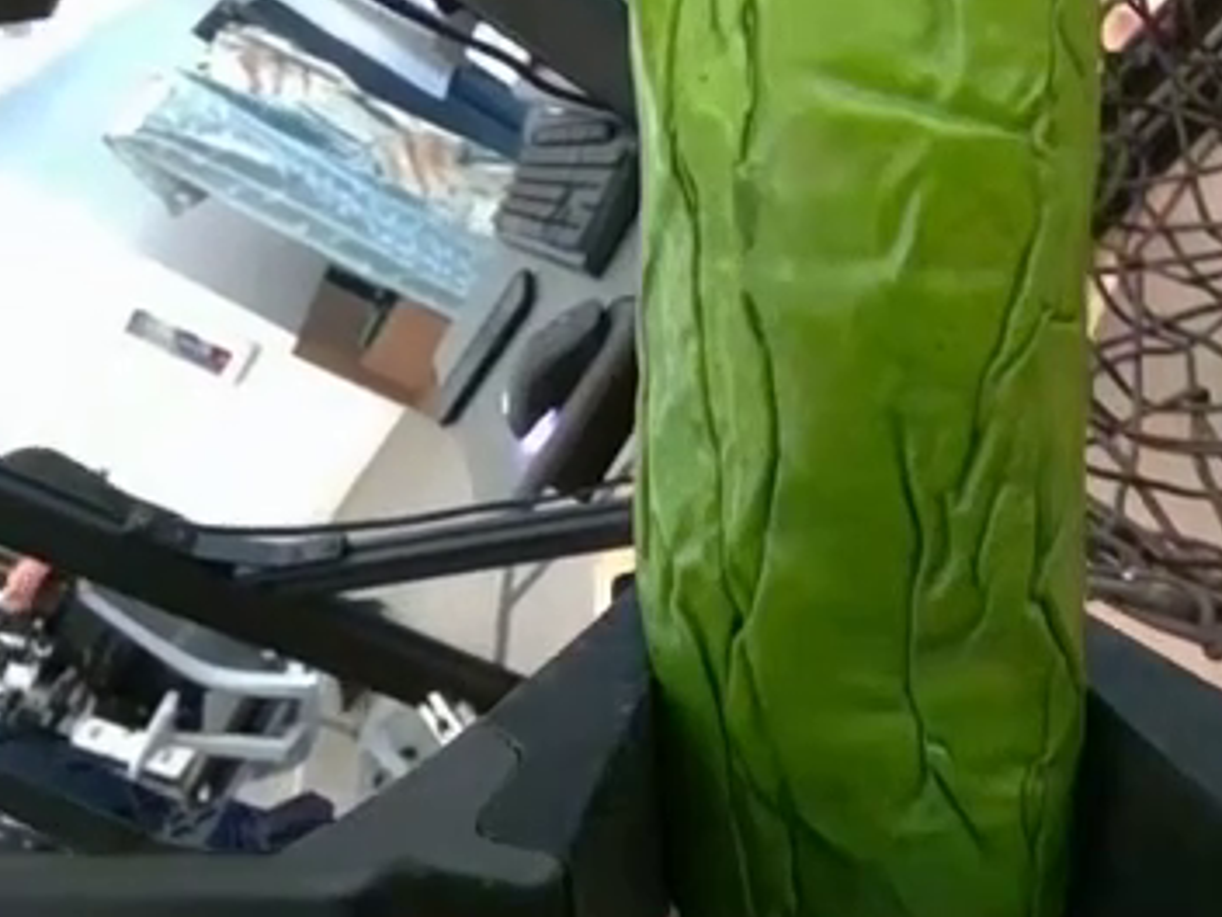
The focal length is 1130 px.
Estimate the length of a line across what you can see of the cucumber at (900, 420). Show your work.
Actual size ≈ 3.1 cm
Edge pixels: (640, 420), (1084, 420)
Size in pixels = 1084 - 640 = 444 px
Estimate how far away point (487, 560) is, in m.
0.60
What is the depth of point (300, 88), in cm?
520.5
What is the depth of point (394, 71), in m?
5.53
